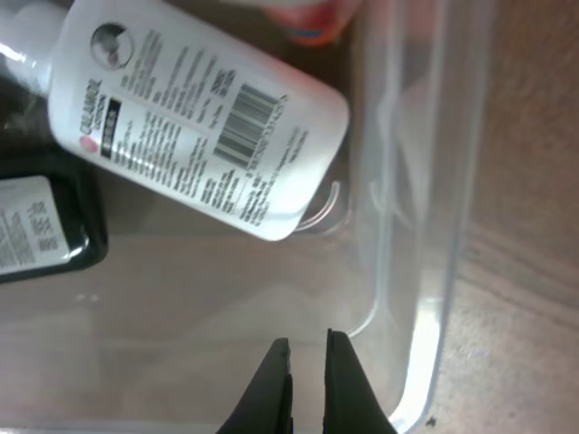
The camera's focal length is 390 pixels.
camera depth of the spot at pixel (x=227, y=21) - 6 inches
depth order the spot at pixel (x=300, y=285) vs the spot at pixel (x=537, y=151) - farther - the spot at pixel (x=300, y=285)
camera depth of the spot at pixel (x=526, y=212) - 7 inches
camera-to-spot at pixel (x=565, y=374) distance - 8 inches
estimated depth of the spot at pixel (x=508, y=34) - 6 inches
measured distance the spot at pixel (x=565, y=374) to the spot at pixel (x=537, y=151) - 5 inches
